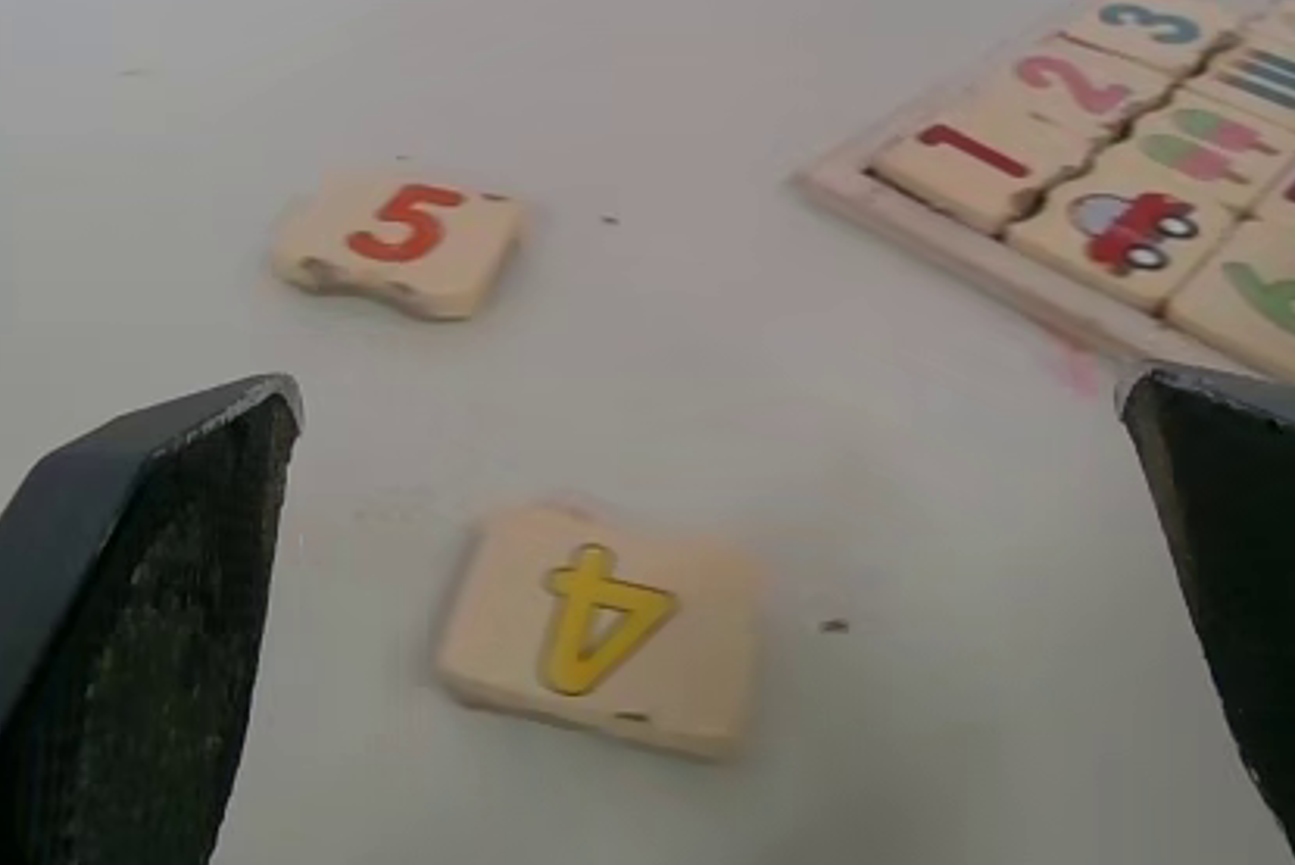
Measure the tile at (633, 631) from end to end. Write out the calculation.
Actual span ≈ 3.5 cm
Edges: (461, 591), (755, 660)
Apparent span = sqrt((755 - 461)^2 + (660 - 591)^2) = 302 px
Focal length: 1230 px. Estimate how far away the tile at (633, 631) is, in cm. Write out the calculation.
Depth = focal length * actual span / apparent span = 1230 * 3.5 / 302 = 14.3 cm
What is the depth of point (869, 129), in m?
0.23
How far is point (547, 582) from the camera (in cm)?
14.5
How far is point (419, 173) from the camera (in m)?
0.22
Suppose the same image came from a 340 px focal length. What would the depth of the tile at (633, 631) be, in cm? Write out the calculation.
Depth = focal length * actual span / apparent span = 340 * 3.5 / 302 = 3.9 cm
